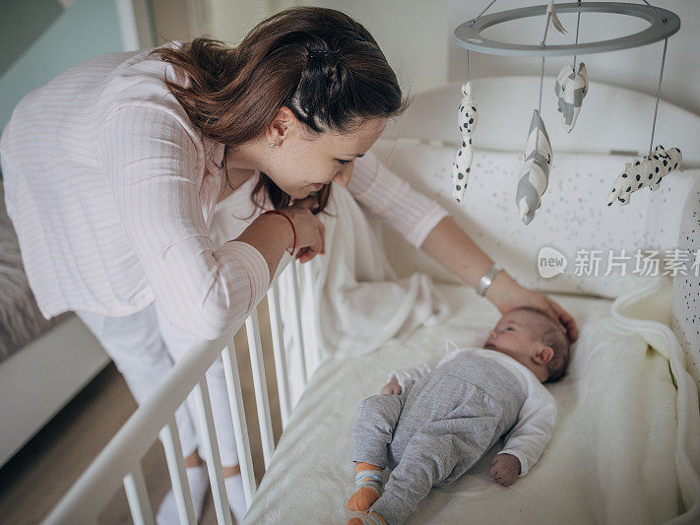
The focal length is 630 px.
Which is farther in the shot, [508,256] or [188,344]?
[508,256]

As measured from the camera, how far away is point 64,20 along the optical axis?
205 centimetres

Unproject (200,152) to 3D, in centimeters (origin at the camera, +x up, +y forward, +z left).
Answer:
(15, 86, 20)

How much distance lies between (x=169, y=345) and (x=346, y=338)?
1.15 ft

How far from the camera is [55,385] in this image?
1.60 m

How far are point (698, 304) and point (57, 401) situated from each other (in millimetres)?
1473

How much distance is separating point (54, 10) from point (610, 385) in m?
1.98

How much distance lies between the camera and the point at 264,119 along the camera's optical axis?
0.83 meters

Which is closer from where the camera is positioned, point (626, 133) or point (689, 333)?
point (689, 333)

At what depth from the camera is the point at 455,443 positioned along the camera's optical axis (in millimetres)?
964

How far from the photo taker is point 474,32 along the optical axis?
86 cm

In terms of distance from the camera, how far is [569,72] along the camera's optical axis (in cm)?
92

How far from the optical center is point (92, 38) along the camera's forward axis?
6.77 ft

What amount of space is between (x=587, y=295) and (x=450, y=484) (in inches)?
26.7

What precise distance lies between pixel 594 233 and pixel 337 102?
2.65ft

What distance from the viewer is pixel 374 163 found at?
4.36ft

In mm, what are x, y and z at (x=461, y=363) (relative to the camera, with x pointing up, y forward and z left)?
(-185, 1139, -203)

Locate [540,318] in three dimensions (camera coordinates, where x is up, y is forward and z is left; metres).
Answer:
(-0.11, 1.21, -0.37)

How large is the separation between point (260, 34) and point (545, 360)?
2.48 ft

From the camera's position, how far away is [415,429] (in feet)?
3.27
